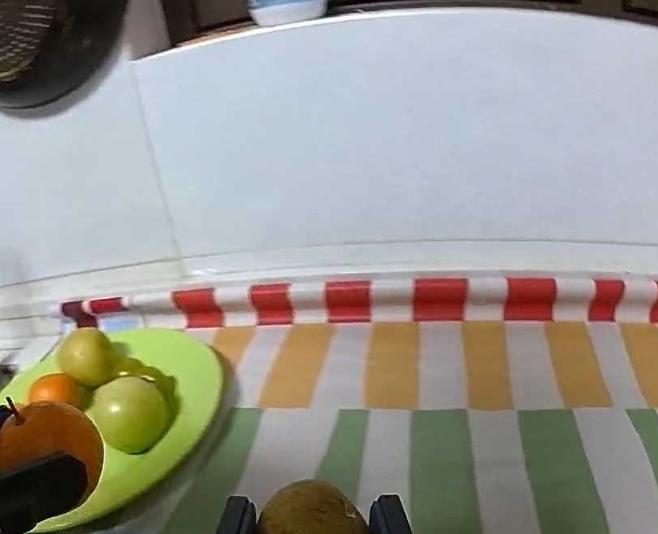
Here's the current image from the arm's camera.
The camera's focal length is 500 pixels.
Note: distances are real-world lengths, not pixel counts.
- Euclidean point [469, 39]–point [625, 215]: 18.4cm.
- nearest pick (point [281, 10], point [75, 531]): Point [75, 531].
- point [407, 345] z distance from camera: 37.2cm.
